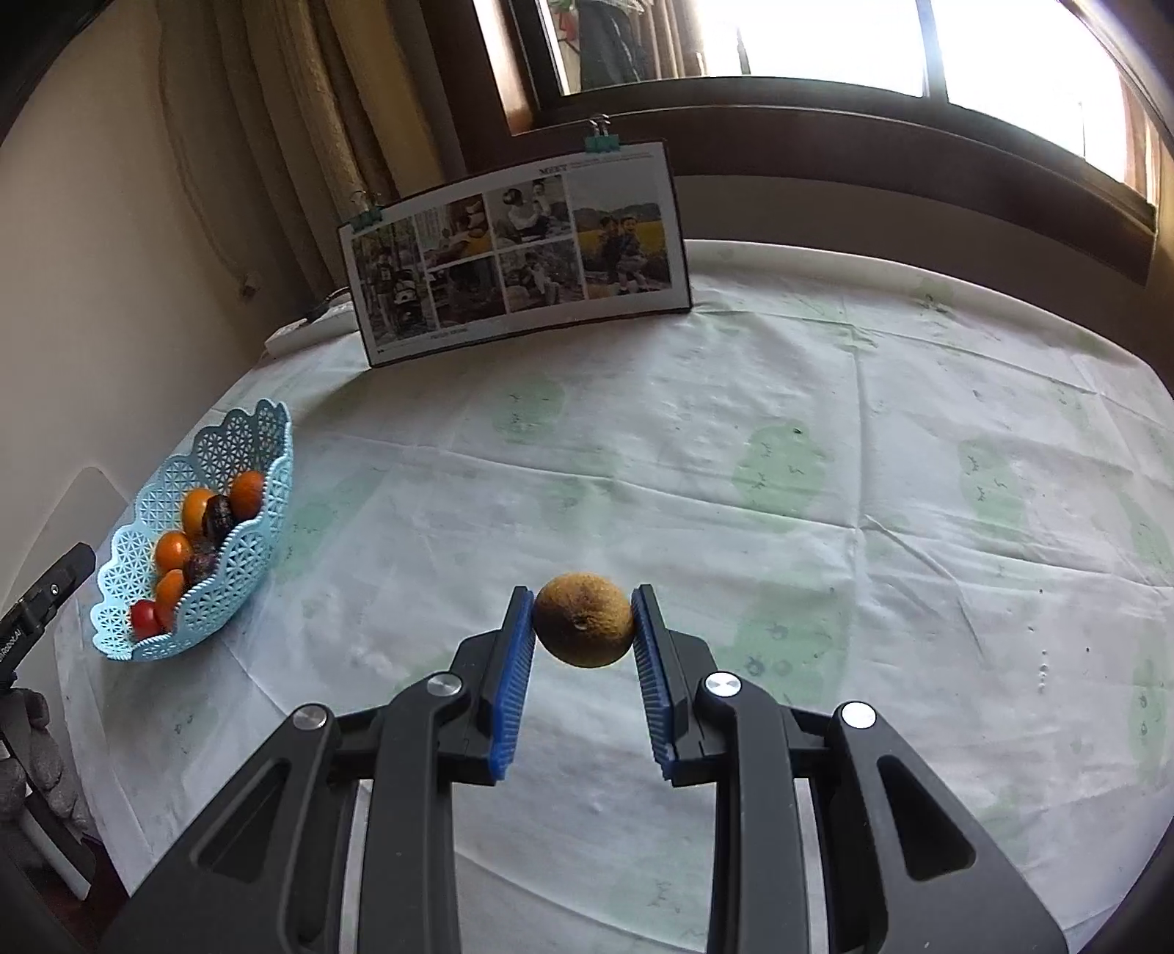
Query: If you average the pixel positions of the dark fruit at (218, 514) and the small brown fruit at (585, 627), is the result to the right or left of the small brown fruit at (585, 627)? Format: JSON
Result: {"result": "left"}
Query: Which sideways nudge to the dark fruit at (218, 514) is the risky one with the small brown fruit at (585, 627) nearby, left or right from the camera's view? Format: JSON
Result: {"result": "right"}
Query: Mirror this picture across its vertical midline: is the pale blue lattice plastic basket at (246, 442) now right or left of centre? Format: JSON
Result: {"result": "right"}
